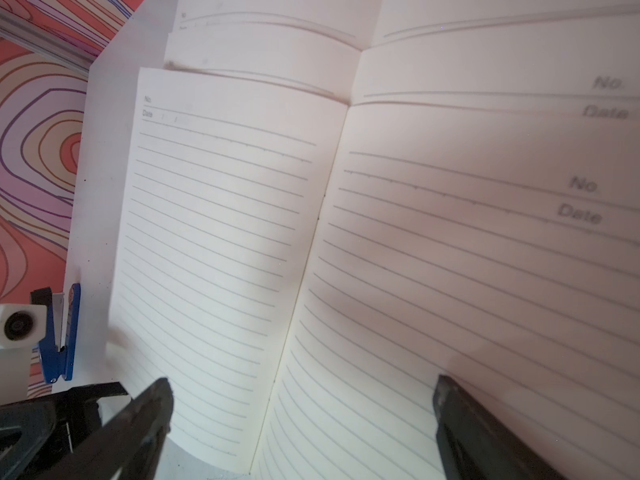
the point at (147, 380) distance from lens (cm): 18
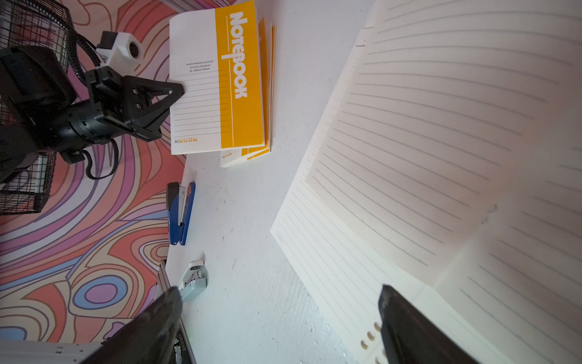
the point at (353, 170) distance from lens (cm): 19
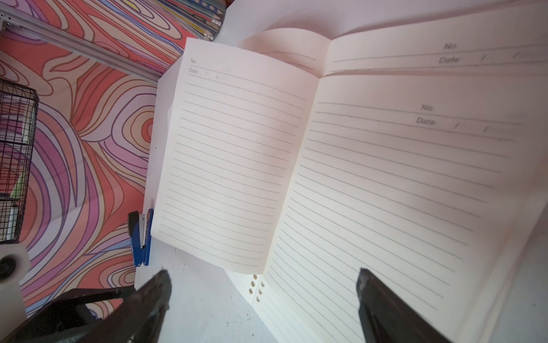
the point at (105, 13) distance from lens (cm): 49
